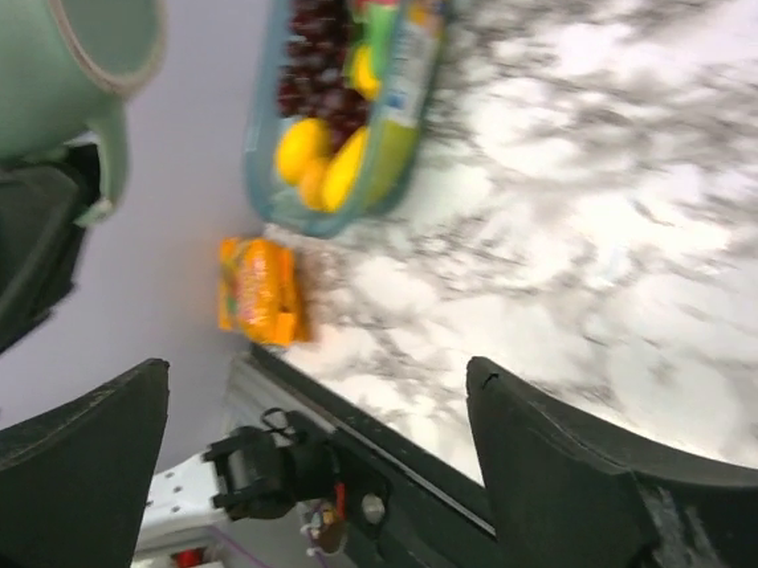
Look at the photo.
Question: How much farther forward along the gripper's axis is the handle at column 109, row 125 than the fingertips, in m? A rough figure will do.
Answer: 0.06

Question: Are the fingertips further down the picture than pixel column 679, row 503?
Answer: no

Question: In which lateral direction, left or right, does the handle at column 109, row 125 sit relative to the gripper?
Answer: left

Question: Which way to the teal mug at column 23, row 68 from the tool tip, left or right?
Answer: left

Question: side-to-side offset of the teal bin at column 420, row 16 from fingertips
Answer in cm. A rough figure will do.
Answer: 8 to the right

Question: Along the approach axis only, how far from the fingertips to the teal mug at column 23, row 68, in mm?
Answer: 50

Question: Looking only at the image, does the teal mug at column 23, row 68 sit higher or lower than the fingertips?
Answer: higher

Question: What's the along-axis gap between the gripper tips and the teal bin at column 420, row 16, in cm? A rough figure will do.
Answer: 41

